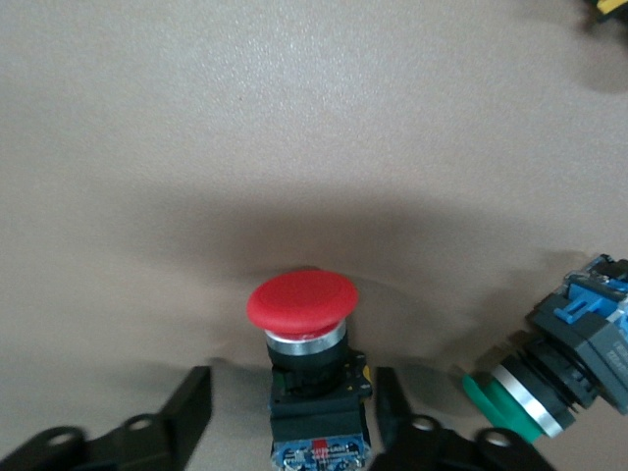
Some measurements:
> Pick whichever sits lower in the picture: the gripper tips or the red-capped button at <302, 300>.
The gripper tips.
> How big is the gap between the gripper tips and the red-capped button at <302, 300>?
About 2.1 inches.
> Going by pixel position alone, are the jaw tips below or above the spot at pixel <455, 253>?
Below.
